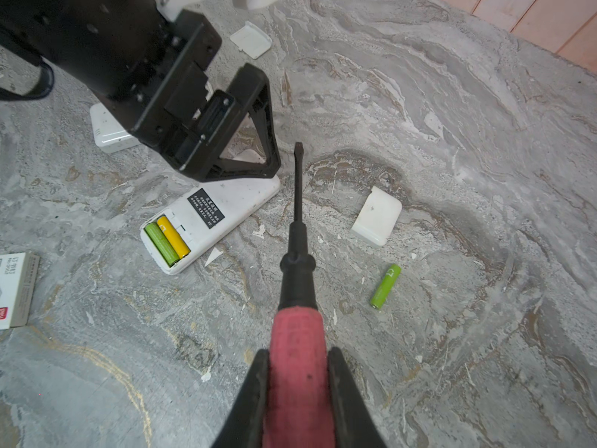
[request] Can you tell me which is farther away, the spot at (90, 78) or the spot at (283, 213)?
[reply] spot at (283, 213)
[request] For the log: distance between the spot at (283, 213) and the spot at (53, 135) in centimeters?
[reply] 26.1
[request] Distance, the spot at (247, 324) to the spot at (296, 104) in centimeters?
[reply] 23.6
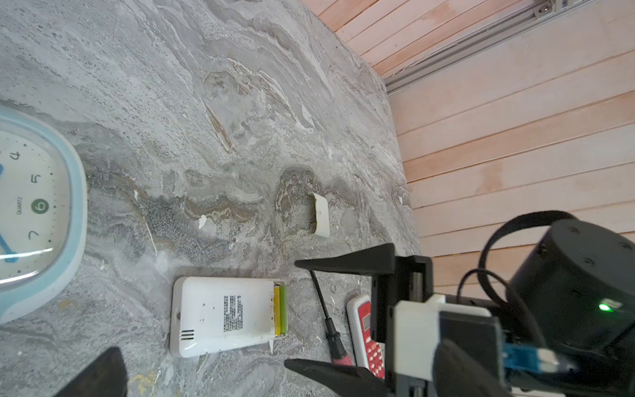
[request] For the log: distance between the spot at (294, 394) and the spot at (105, 52) in centimeters?
[reply] 34.2
[request] Distance, the spot at (603, 242) to the spot at (126, 266) in centimeters?
[reply] 31.4
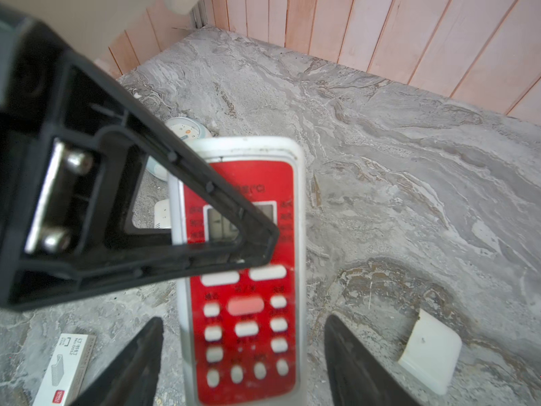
[request] For the log: distance between the spot at (203, 307) and the spot at (32, 366) in centimeters?
[reply] 27.1
[request] Distance, the spot at (314, 116) to the spot at (28, 84) in centimeters?
[reply] 38.8
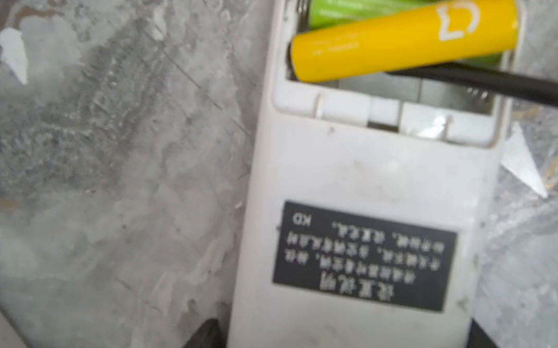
[request] For the log: distance between the spot at (181, 222) and the spot at (398, 244) in centimeters?
[reply] 5.8
[request] Distance, the spot at (19, 53) to the spot at (199, 256) in centimeters?
[reply] 6.7
